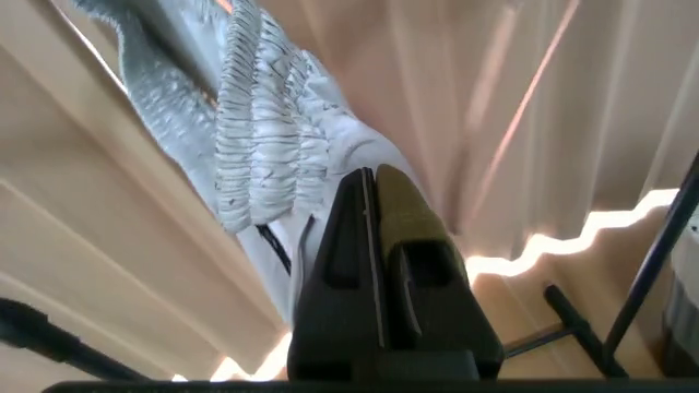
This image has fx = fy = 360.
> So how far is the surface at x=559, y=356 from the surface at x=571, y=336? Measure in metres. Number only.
0.058
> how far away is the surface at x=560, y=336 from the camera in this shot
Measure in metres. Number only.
0.852
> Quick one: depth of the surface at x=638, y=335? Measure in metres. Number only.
0.806
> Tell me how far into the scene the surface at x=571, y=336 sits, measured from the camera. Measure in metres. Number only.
0.844
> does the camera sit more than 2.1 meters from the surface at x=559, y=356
no
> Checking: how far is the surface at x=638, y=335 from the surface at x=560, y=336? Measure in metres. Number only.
0.159
